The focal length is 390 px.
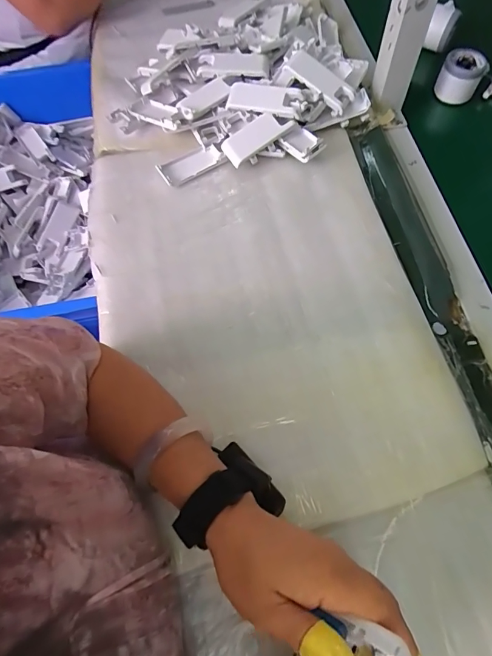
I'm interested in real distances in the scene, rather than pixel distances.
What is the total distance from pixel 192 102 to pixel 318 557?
54.4 centimetres

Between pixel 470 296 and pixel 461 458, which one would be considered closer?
pixel 461 458

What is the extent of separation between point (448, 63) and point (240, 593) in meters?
0.693

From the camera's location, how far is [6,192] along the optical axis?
74.8 centimetres

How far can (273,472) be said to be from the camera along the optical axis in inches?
14.35

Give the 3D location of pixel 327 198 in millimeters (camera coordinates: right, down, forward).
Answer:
(106, -167, 487)

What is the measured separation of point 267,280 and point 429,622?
348mm

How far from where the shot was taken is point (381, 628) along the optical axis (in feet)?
0.712

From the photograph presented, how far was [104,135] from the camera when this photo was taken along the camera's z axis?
1.755 feet

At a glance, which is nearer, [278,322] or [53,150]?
[278,322]

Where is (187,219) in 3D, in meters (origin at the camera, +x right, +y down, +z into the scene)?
(-0.073, -0.139, 0.493)

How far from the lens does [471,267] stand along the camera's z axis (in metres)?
0.450

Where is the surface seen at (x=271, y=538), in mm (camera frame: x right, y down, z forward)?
(18, 137, 257)

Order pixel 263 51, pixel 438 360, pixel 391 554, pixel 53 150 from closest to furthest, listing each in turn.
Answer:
pixel 391 554
pixel 438 360
pixel 263 51
pixel 53 150

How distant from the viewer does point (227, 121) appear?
1.702 feet

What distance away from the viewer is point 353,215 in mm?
470

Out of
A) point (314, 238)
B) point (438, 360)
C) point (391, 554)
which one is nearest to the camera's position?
point (391, 554)

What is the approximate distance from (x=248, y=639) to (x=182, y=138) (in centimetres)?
56.3

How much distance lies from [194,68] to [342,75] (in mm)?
209

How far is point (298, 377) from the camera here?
403 millimetres

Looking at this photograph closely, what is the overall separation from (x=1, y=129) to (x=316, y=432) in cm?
79.7

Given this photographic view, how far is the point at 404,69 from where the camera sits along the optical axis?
0.504m
